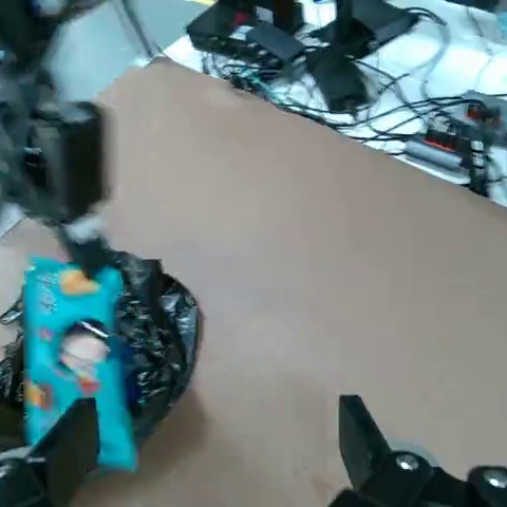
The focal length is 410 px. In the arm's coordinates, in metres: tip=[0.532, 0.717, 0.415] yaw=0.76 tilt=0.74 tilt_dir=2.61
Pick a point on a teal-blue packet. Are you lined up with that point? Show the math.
Teal-blue packet: pixel (72, 359)
Spot straight below the gripper: (321, 486)
Error right in the picture ≈ -0.215 m
Error up in the picture ≈ 0.099 m
Picture right, in the arm's axes = (cos(yaw), sin(yaw)) = (cos(0.76), sin(0.76)) = (0.725, 0.689)
Picture up, in the arm's axes = (-sin(yaw), cos(yaw)) = (-0.689, 0.725)
Move = error right × picture right + error up × picture up = -0.215 × (0.725, 0.689) + 0.099 × (-0.689, 0.725) = (-0.224, -0.076) m
Target = tip + move = (0.532, 0.717) + (-0.224, -0.076) = (0.308, 0.641) m
Length of the move = √((-0.224)² + (-0.076)²) = 0.237 m
Lined up (within 0.02 m)? 0.237 ≥ 0.02, so no
